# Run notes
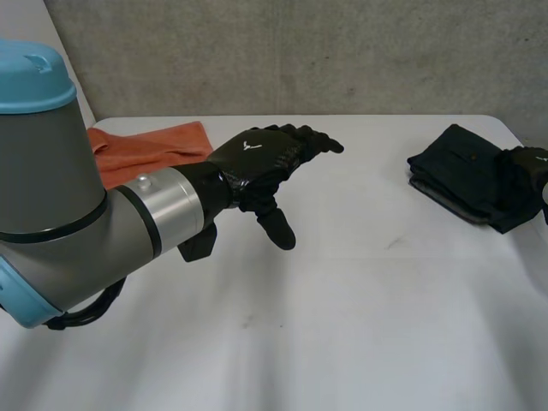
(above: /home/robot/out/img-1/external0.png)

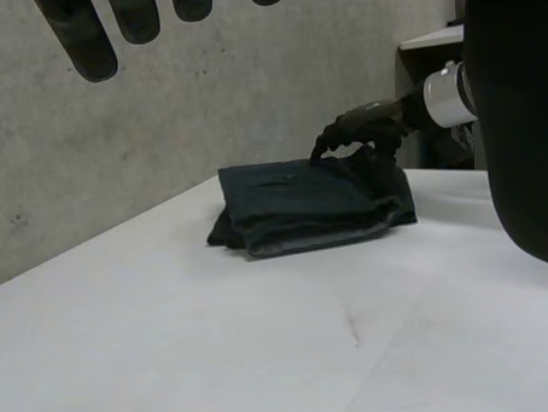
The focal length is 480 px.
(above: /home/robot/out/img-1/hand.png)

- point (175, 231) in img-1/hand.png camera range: 72 centimetres
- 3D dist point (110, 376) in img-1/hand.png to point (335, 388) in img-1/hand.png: 20 centimetres
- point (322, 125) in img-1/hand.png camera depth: 131 centimetres
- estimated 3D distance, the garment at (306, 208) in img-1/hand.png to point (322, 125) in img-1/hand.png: 80 centimetres
